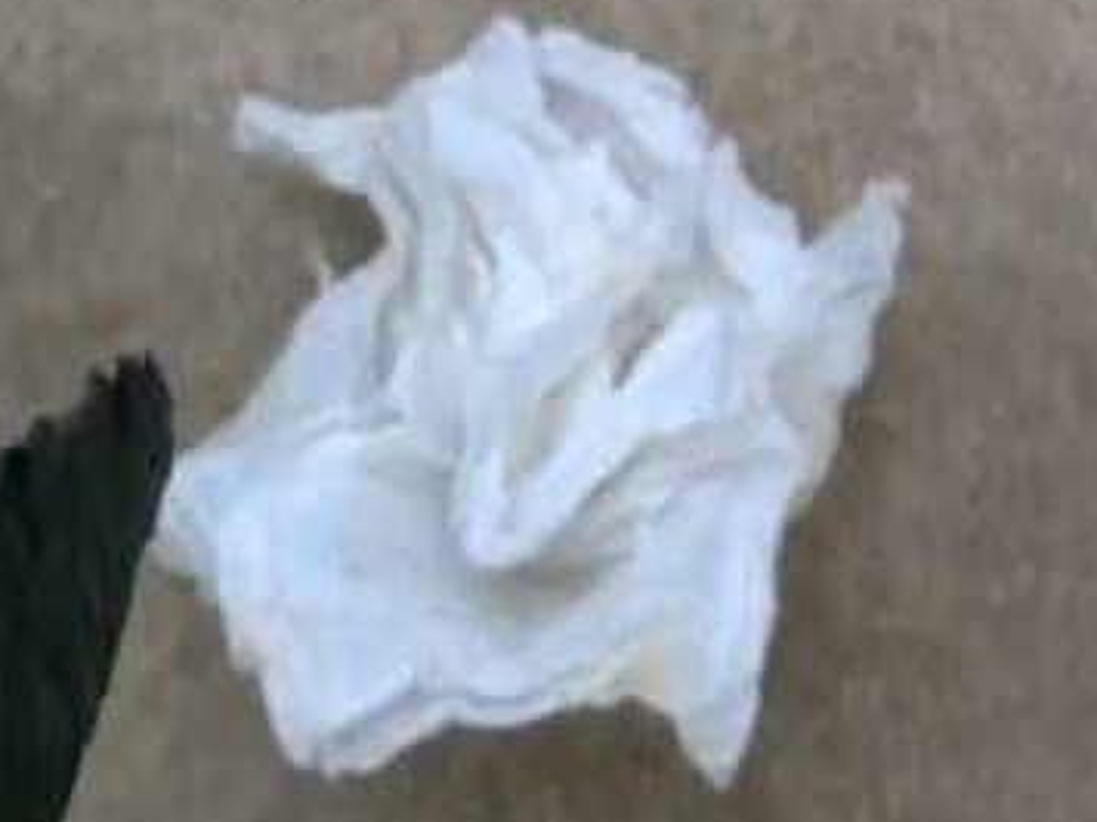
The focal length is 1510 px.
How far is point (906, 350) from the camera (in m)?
0.226
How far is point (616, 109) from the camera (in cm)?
22.2
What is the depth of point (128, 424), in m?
0.120
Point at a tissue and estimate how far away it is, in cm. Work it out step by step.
Pixel: (542, 397)
Edges: (468, 726), (596, 46)
Span in the image = sqrt((596 - 468)**2 + (726 - 46)**2) = 692 px
Physical span ~ 9.0 cm
Depth = focal length * physical span / span in the image = 1510 * 9.0 / 692 = 19.6 cm
